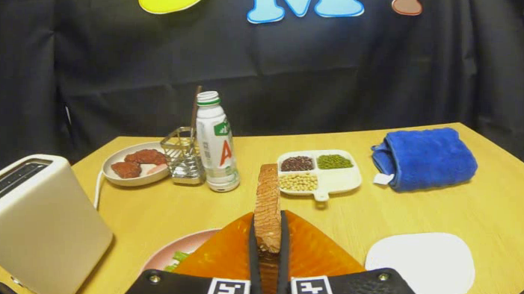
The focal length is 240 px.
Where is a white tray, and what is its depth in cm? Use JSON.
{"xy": [421, 266], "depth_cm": 19.9}
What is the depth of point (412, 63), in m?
0.69
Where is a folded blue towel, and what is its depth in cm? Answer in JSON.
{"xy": [424, 158], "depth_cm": 36.0}
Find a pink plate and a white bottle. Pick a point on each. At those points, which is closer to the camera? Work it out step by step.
Pink plate: at (179, 245), depth ≈ 25.5 cm
White bottle: at (217, 142), depth ≈ 39.3 cm
Depths: 25.5 < 39.3
Closer: pink plate
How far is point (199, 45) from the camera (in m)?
0.72
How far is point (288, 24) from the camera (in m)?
0.68
